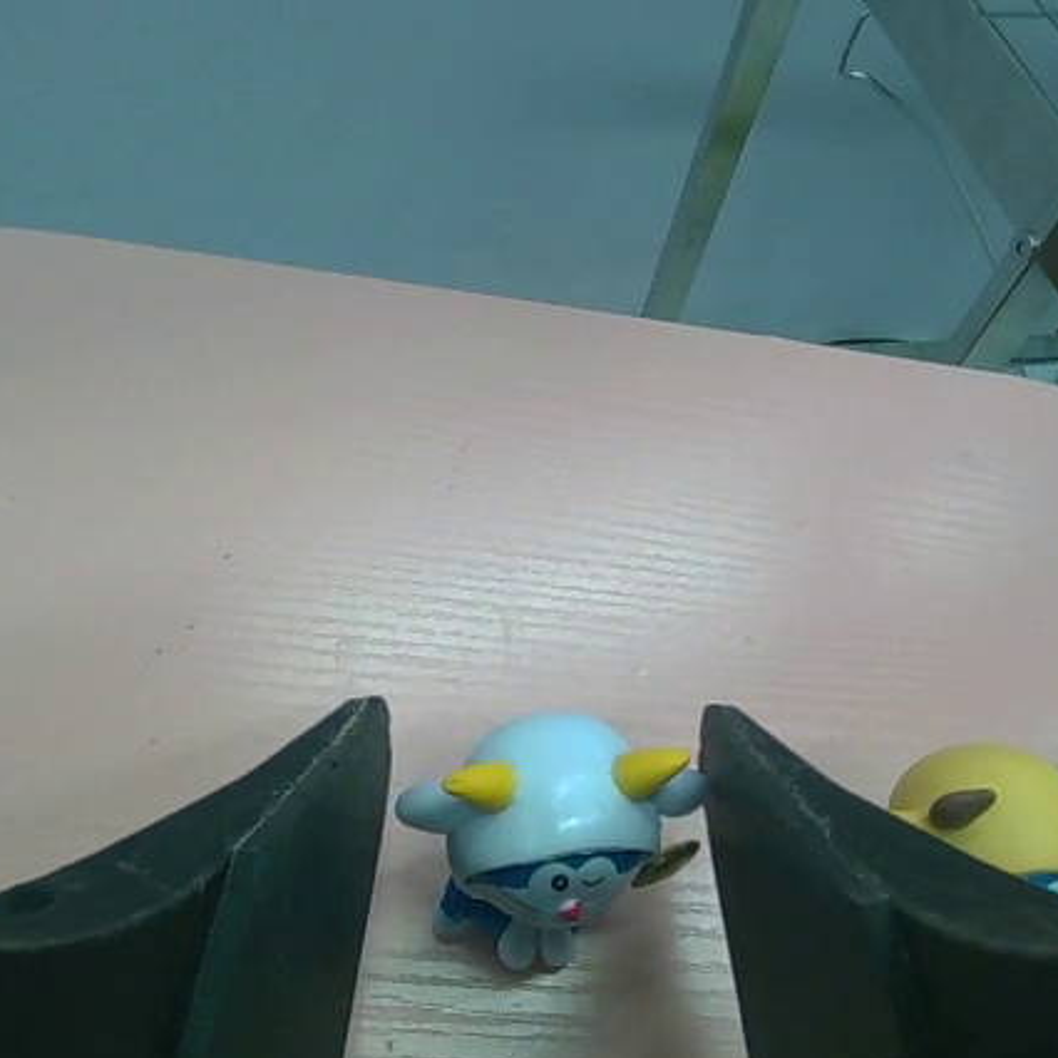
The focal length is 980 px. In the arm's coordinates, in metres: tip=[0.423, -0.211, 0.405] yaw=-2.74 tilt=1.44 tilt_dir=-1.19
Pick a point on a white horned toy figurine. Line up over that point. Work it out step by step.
White horned toy figurine: at (547, 820)
Spot straight below the gripper: (542, 722)
Error right in the image ≈ -0.001 m
Error up in the image ≈ -0.020 m
Image right, in the arm's axes = (cos(yaw), sin(yaw)) = (cos(-2.74), sin(-2.74)) = (-0.920, -0.391)
Image up, in the arm's axes = (-sin(yaw), cos(yaw)) = (0.391, -0.920)
Move = error right × image right + error up × image up = -0.001 × (-0.920, -0.391) + (-0.020) × (0.391, -0.920) = (-0.007, 0.019) m
Target = tip + move = (0.423, -0.211) + (-0.007, 0.019) = (0.416, -0.192) m
Length of the move = √((-0.007)² + 0.019²) = 0.02025 m
Lined up before moving (within 0.02 m)? 0.02025 ≥ 0.02, so no
